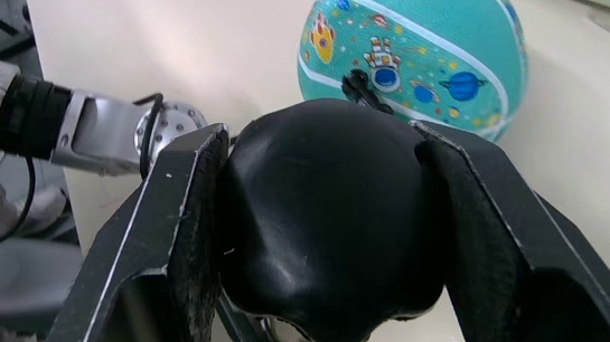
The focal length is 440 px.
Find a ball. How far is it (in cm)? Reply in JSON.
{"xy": [422, 47], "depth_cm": 26.9}
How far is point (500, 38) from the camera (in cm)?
27.6
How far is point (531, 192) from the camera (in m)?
0.065
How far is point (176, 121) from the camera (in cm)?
33.3
